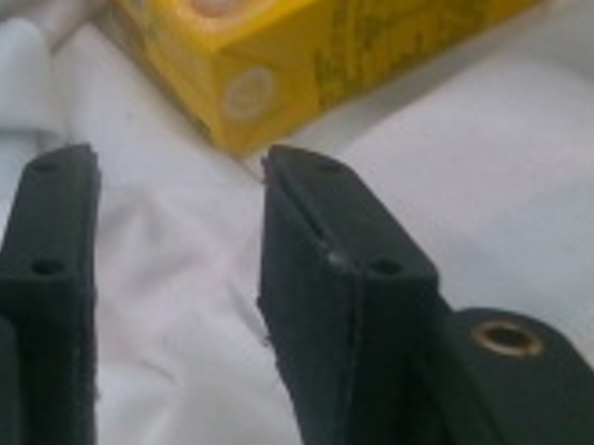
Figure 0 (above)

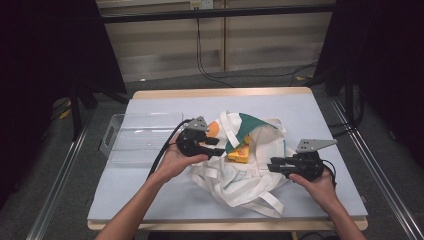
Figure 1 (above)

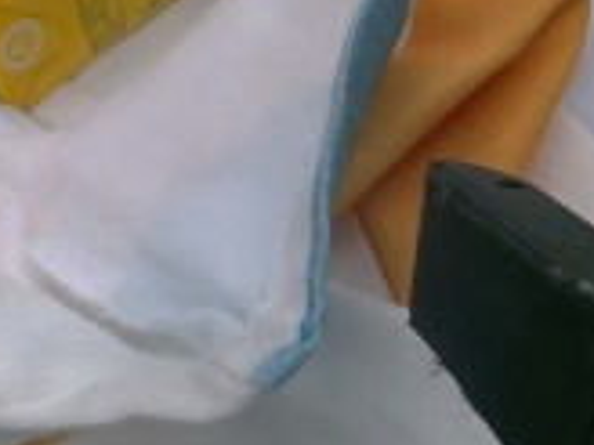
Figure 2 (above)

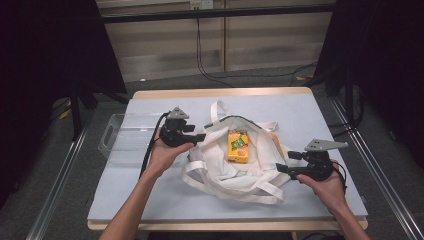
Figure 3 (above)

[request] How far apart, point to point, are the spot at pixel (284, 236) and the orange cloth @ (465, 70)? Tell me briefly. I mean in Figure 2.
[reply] approx 0.061 meters
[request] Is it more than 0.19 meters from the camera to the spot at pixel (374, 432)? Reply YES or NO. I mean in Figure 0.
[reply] NO
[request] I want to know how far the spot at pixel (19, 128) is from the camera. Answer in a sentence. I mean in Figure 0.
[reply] I'd estimate 0.185 meters.
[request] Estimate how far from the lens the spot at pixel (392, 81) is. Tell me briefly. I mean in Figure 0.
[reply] Roughly 0.221 meters.
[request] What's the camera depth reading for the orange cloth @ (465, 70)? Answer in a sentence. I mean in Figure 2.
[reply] I'd say 0.178 meters.
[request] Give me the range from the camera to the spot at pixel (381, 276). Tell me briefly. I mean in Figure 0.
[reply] Maybe 0.075 meters.
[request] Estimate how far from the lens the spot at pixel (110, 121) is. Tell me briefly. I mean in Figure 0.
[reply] About 0.204 meters from the camera.
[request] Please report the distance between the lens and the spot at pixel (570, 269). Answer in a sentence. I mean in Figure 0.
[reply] That's 0.157 meters.
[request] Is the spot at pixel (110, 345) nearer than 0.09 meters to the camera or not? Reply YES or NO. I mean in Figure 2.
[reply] NO
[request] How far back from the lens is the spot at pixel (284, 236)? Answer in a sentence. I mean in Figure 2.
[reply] I'd estimate 0.146 meters.
